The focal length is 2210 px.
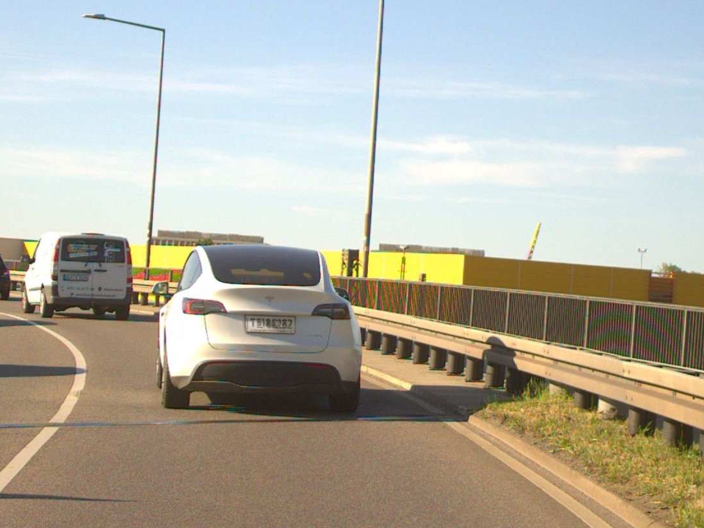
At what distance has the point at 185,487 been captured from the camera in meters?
14.5

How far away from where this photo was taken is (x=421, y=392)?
25.3 meters

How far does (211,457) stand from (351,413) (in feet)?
16.2

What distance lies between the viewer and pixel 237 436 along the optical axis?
1855cm

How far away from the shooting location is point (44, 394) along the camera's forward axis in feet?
74.4

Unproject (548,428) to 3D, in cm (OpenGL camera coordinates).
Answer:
(159, -132, -1789)

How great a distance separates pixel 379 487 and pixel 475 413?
285 inches

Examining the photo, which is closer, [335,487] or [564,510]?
[564,510]

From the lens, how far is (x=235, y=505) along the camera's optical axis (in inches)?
537

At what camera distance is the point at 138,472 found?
604 inches

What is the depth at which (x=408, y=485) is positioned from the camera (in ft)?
49.2

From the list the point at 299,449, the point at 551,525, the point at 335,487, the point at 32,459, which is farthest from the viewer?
the point at 299,449

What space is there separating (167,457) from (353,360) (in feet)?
13.9

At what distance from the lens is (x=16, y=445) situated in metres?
17.2

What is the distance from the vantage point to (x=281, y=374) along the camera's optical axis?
2024 centimetres

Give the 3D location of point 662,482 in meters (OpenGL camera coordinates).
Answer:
(1.92, -1.34, -13.69)

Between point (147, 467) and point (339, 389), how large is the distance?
480cm

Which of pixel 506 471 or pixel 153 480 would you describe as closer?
pixel 153 480

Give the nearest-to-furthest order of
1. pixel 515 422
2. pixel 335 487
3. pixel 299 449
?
pixel 335 487 → pixel 299 449 → pixel 515 422

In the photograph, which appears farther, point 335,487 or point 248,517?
point 335,487

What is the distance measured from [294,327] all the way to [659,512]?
7867mm

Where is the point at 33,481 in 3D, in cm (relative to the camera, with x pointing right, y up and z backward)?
(-211, -143, -1457)

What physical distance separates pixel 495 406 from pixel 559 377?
161 cm
